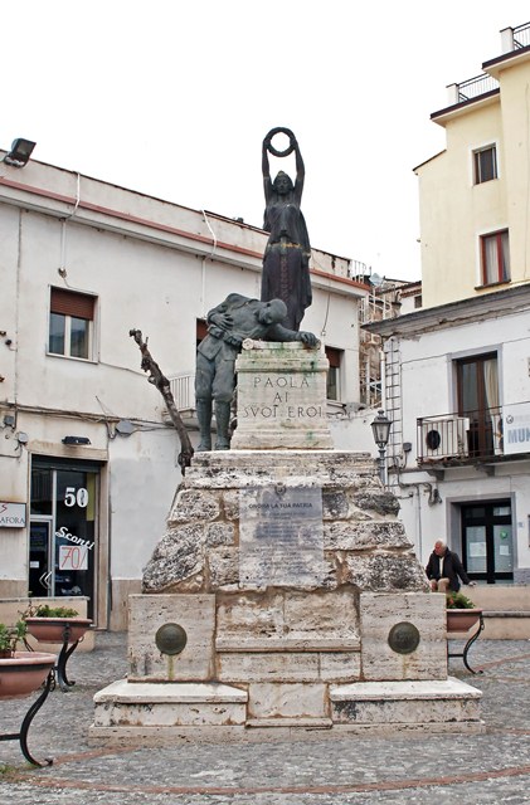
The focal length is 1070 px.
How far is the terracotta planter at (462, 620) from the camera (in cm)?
1032.0
